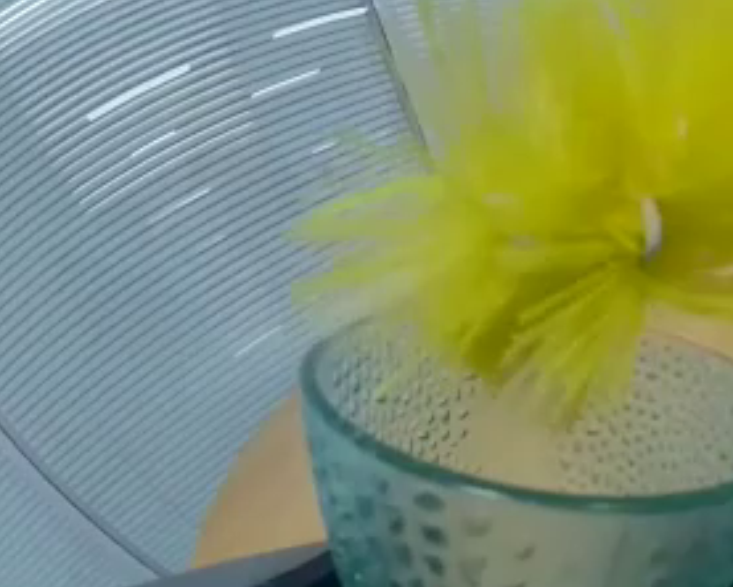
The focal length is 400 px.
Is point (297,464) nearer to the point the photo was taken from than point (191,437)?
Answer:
yes
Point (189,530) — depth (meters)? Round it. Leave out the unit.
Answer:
0.82
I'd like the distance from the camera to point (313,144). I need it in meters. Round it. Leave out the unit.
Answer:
0.81
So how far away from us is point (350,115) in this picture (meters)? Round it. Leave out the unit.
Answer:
0.82
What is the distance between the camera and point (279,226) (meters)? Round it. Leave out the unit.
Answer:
0.81
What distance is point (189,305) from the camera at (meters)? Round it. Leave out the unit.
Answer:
0.78
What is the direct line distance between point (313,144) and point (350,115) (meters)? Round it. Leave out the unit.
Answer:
0.10
